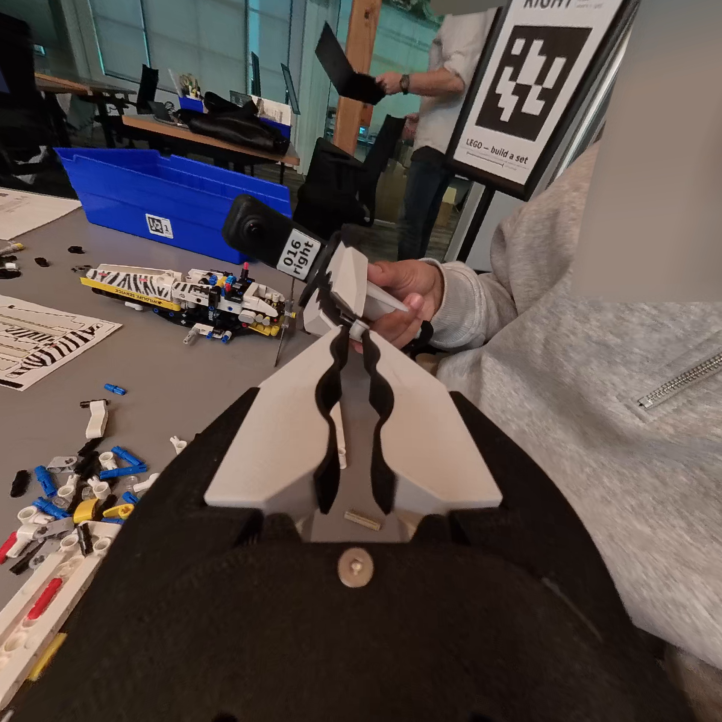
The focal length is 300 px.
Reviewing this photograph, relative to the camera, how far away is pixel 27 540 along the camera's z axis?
0.16 metres

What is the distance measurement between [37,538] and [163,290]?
0.744 feet

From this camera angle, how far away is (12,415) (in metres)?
0.22

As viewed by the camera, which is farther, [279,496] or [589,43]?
[589,43]

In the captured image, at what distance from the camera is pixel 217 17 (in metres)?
4.93

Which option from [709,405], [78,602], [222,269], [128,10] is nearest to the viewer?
[78,602]

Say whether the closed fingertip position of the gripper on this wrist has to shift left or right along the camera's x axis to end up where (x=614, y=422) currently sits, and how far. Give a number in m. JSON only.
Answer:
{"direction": "right", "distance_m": 0.186}

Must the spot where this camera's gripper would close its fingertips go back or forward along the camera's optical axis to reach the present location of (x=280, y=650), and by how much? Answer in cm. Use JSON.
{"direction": "back", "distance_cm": 11.1}

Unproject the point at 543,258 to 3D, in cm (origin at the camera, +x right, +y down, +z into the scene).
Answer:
(18.0, -10.1, 29.8)

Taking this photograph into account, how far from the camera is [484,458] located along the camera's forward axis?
73 millimetres

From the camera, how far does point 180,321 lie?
0.34 meters

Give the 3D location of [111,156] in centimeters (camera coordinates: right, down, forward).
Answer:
(-42.3, -34.6, 51.3)

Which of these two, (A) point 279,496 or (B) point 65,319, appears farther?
(B) point 65,319

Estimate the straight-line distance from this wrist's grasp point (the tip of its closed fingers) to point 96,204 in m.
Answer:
0.58

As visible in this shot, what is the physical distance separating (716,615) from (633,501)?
2.50 inches

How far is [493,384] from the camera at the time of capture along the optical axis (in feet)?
1.02

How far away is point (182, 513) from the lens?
0.202 feet

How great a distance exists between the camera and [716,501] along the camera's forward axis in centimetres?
18.6

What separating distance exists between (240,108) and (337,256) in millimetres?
1756

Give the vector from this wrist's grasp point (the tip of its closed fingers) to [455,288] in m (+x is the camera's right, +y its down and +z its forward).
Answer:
(0.101, -0.063, 0.171)

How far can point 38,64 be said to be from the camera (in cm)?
403.1

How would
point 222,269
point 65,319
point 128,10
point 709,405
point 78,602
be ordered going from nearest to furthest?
point 78,602
point 709,405
point 65,319
point 222,269
point 128,10

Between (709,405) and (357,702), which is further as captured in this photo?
(709,405)

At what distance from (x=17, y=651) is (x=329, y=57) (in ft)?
6.38

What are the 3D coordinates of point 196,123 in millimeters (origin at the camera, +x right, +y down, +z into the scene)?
(-723, -1043, 1328)

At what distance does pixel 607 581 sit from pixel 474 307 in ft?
1.03

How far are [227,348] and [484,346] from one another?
0.29 meters
